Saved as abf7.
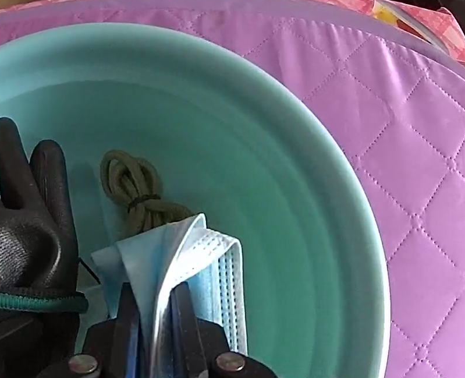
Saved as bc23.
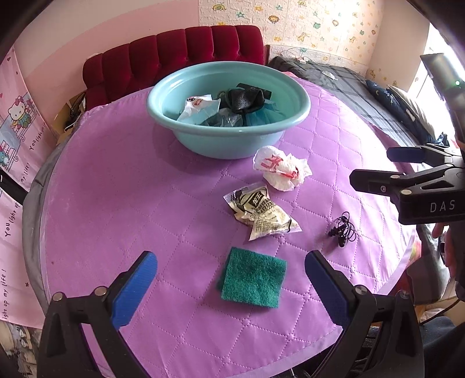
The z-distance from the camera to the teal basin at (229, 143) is 22 cm.
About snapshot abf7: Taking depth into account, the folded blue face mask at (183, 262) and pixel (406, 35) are 31 cm apart.
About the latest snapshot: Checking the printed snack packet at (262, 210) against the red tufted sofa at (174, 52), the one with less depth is the printed snack packet.
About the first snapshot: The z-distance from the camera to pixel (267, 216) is 17 cm.
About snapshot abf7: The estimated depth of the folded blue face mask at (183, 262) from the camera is 11 cm.
